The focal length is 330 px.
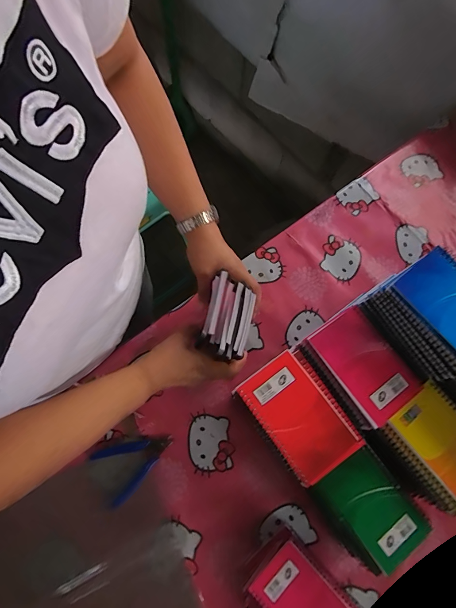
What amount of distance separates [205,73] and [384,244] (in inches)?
39.89

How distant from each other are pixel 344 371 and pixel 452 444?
0.16 m

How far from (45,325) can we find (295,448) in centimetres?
29.6

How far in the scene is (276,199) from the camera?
55.40 inches

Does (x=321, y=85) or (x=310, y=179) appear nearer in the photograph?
(x=321, y=85)

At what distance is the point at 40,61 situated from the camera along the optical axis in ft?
0.59

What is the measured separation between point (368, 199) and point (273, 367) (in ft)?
1.41

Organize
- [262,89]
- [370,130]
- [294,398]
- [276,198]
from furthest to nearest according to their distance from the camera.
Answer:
1. [276,198]
2. [262,89]
3. [370,130]
4. [294,398]

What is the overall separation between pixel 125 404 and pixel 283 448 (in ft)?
0.64

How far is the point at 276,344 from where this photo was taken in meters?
0.56

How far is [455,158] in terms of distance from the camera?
67.6 cm

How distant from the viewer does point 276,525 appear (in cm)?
48.8

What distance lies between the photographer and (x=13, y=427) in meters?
0.32

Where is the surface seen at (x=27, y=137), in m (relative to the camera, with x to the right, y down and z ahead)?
(-0.111, -0.092, 0.183)

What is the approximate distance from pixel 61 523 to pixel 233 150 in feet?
4.55

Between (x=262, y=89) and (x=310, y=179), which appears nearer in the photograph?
(x=262, y=89)

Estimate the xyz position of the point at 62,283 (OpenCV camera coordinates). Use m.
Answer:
(-0.111, -0.013, 0.220)

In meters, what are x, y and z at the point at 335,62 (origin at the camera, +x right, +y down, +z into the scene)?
(0.270, -0.608, 0.828)

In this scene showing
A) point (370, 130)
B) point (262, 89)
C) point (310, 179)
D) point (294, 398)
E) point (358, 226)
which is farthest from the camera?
point (310, 179)

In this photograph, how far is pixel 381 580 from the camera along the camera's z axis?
473 mm

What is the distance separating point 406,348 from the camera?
42.3cm

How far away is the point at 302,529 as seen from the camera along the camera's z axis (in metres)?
0.48
